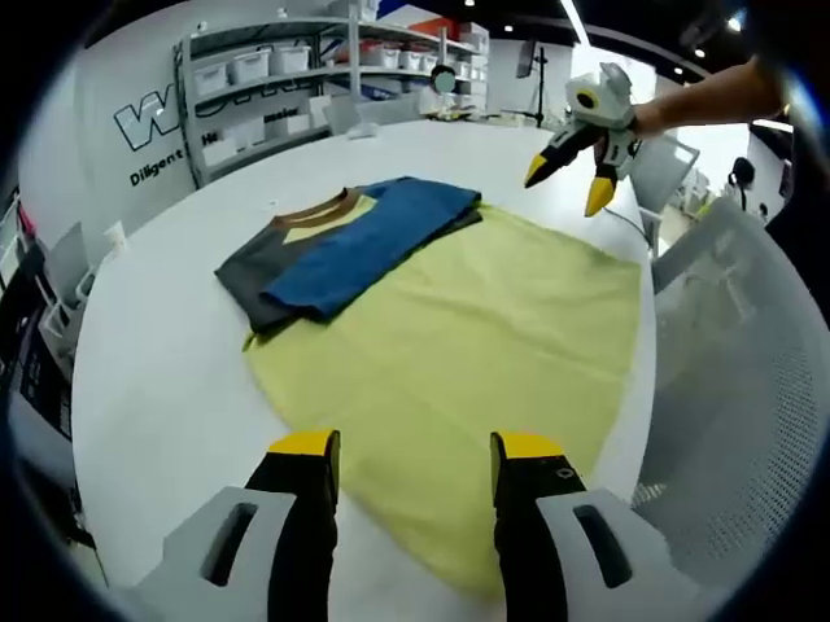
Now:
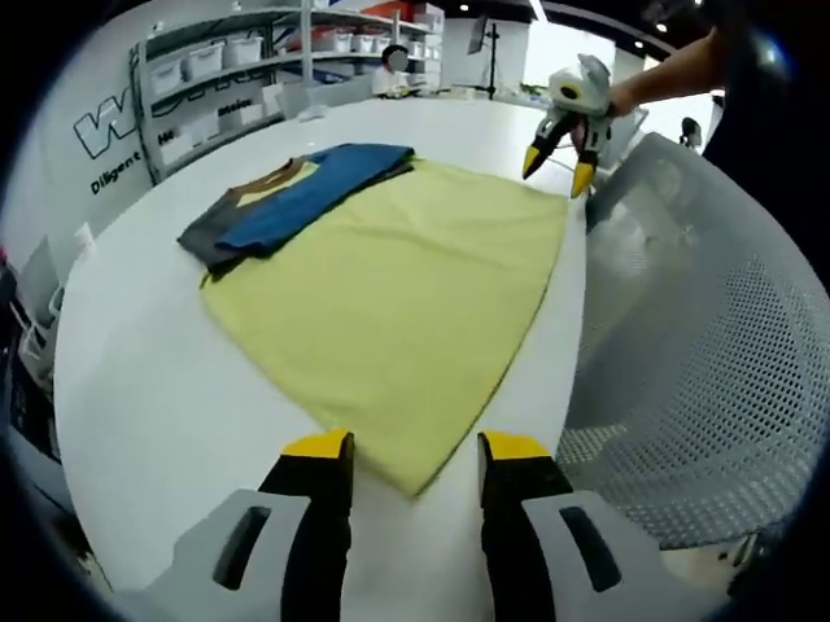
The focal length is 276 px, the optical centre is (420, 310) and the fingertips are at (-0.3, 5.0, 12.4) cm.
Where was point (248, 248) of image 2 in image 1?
[301, 310]
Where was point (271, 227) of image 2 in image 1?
[327, 282]
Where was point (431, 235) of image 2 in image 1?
[506, 311]
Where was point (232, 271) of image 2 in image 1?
[282, 334]
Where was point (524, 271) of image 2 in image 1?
[603, 368]
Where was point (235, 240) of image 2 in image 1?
[284, 293]
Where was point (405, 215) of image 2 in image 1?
[477, 282]
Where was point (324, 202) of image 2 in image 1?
[388, 256]
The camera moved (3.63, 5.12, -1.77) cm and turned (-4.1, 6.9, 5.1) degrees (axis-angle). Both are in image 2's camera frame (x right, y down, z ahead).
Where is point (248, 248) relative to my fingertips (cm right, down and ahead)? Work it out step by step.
In image 1: (301, 310)
Lens distortion: too large to triangulate
Depth ≈ 22.0 cm
Right of the camera ≈ -16.3 cm
Down from the camera ≈ -5.9 cm
Offset = (right, down, depth) - fingertips = (-16.3, -5.9, 22.0) - (-0.3, 5.0, 12.4) = (-16.0, -10.9, 9.6) cm
If I closed now, would that point be between the fingertips? no
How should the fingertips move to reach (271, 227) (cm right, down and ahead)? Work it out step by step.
In image 1: (327, 282)
Lens distortion: too large to triangulate
Depth ≈ 24.4 cm
Right of the camera ≈ -15.2 cm
Down from the camera ≈ -8.5 cm
Offset = (right, down, depth) - fingertips = (-15.2, -8.5, 24.4) - (-0.3, 5.0, 12.4) = (-14.9, -13.5, 12.0) cm
If I closed now, would that point be between the fingertips? no
